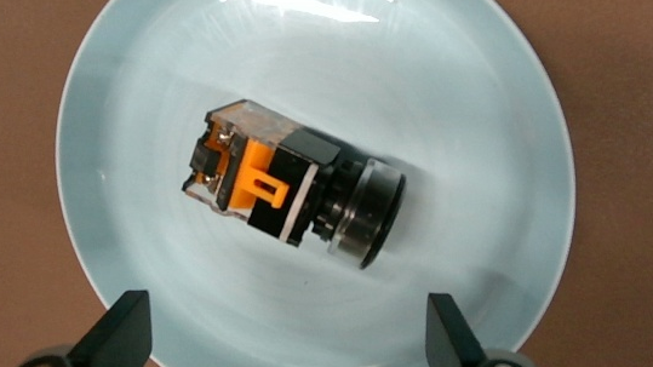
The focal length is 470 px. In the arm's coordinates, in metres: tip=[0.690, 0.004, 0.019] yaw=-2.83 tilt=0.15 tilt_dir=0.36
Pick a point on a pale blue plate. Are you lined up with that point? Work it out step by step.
Pale blue plate: at (328, 21)
Going straight down, the gripper lands at: (299, 292)
Gap right in the image ~ 0.014 m
Gap up in the image ~ 0.104 m
Image right, in the arm's axes = (cos(yaw), sin(yaw)) = (cos(-2.83), sin(-2.83)) = (-0.952, -0.307)
Image up, in the arm's axes = (-sin(yaw), cos(yaw)) = (0.307, -0.952)
Move = gap right * image right + gap up * image up = 0.014 * (-0.952, -0.307) + 0.104 * (0.307, -0.952) = (0.019, -0.103) m
New position = tip + move = (0.690, 0.004) + (0.019, -0.103) = (0.709, -0.099) m
Distance to move = sqrt(0.019**2 + (-0.103)**2) = 0.105 m
Lined up (within 0.02 m)? 0.105 >= 0.02, so no
